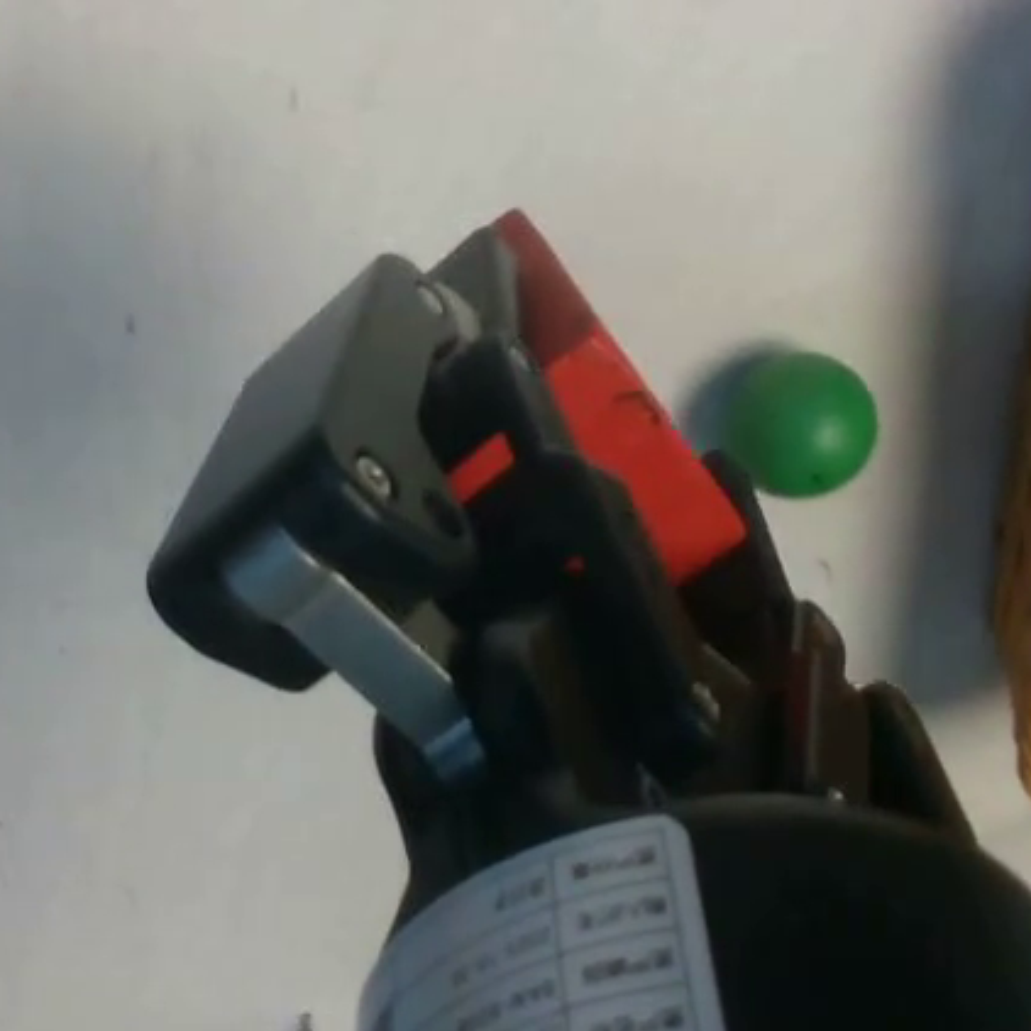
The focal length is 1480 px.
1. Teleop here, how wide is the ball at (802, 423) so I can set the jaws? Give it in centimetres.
4.2 cm wide.
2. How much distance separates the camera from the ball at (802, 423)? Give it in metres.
That's 0.426 m.
